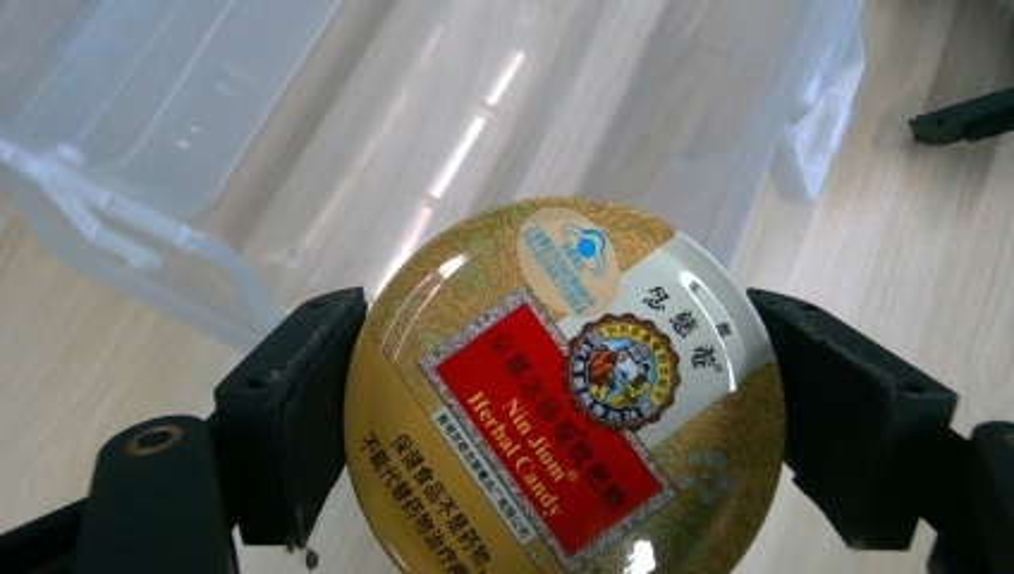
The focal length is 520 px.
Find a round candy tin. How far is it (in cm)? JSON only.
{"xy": [565, 410], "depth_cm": 7.5}
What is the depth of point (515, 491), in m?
0.075
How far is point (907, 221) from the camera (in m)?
0.244
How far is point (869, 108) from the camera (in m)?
0.258
